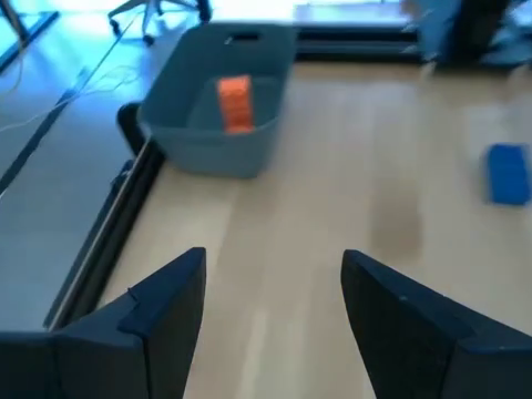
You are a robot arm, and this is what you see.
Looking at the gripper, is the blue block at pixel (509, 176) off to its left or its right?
right
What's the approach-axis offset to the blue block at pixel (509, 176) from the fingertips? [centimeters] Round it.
24 cm
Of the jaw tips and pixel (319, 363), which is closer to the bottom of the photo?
pixel (319, 363)
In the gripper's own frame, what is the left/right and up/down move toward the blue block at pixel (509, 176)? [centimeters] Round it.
25 cm right, 4 cm down
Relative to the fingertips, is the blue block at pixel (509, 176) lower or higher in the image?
higher
